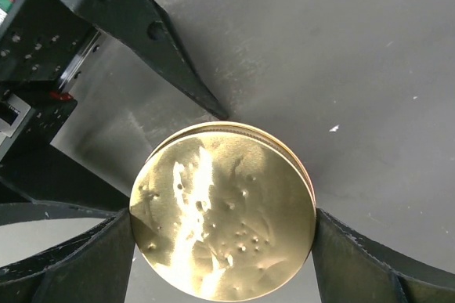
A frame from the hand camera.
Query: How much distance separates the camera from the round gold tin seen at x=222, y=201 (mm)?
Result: ~129 mm
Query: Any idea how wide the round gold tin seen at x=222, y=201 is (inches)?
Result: ~3.1 in
